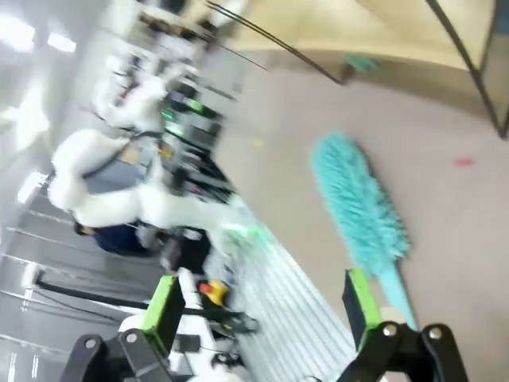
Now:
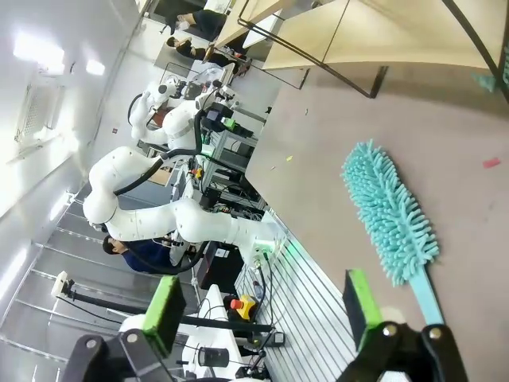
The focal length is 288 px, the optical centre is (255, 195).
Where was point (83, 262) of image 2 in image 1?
[54, 245]
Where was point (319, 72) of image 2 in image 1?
[288, 56]
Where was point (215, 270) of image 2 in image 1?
[186, 253]
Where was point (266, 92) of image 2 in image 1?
[235, 71]
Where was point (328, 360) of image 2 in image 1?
[298, 346]
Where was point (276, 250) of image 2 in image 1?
[247, 236]
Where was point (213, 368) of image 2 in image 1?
[187, 353]
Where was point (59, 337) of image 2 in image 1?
[35, 323]
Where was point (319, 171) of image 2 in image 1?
[287, 158]
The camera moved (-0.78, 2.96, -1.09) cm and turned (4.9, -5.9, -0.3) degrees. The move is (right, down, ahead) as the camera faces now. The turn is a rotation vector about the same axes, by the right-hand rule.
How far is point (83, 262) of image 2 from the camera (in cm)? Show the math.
Match in image 1: (54, 245)
Lens distortion: too large to triangulate
Depth ≈ 395.2 cm
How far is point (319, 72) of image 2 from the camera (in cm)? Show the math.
Match in image 1: (288, 56)
Lens distortion: too large to triangulate
Depth ≈ 89.0 cm
